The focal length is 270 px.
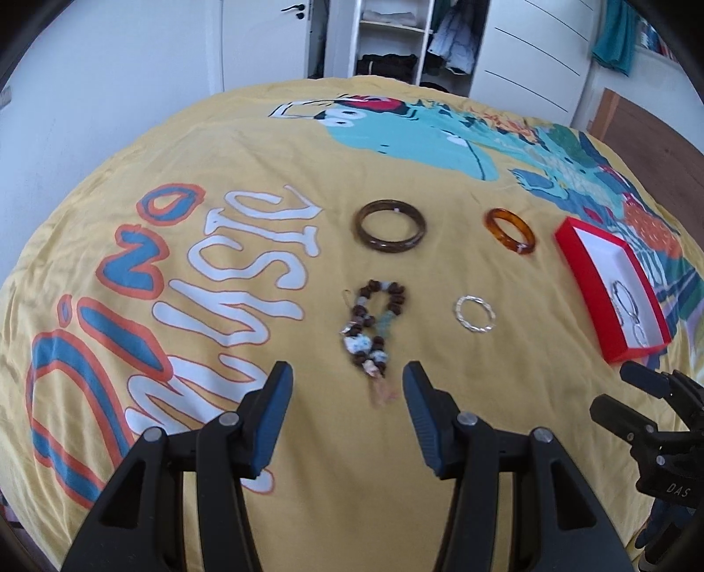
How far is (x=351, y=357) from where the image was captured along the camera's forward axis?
0.583 feet

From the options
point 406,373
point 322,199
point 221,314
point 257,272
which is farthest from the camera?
point 322,199

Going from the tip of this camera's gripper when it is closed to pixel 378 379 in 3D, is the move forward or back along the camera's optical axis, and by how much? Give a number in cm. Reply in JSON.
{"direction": "forward", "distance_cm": 4.0}

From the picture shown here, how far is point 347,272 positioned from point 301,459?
0.148 meters

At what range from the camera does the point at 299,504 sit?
11.2cm

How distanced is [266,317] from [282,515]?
0.129 m

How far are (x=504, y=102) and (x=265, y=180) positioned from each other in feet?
5.041

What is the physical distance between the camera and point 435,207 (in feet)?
0.976

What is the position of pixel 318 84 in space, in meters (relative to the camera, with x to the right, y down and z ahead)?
(-0.107, -0.764, 0.748)

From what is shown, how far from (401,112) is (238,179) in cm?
46.3

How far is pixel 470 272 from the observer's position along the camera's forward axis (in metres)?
0.245

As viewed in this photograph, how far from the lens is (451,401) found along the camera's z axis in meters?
0.086

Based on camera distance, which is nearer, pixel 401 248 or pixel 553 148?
pixel 401 248

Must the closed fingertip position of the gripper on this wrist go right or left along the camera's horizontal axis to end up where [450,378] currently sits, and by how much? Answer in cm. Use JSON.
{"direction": "right", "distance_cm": 7.3}

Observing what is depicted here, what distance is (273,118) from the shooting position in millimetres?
447

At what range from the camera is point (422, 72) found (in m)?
1.084

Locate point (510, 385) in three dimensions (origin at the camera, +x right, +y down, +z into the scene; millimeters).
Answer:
(125, 69, 174)

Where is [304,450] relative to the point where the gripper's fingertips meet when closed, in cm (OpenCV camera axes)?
(-2.4, 5.1, 0.2)

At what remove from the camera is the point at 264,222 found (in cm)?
24.7

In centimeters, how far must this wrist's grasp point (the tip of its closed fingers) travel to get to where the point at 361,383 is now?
4.2

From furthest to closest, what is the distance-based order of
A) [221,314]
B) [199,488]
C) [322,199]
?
[322,199] → [221,314] → [199,488]

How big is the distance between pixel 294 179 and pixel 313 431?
0.894 feet

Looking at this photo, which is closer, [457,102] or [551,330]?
[551,330]

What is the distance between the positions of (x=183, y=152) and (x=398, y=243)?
1.282 ft

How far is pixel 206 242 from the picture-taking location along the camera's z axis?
220 millimetres

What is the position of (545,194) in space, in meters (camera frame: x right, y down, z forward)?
(0.368, -0.192, 0.380)

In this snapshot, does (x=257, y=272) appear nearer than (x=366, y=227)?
Yes
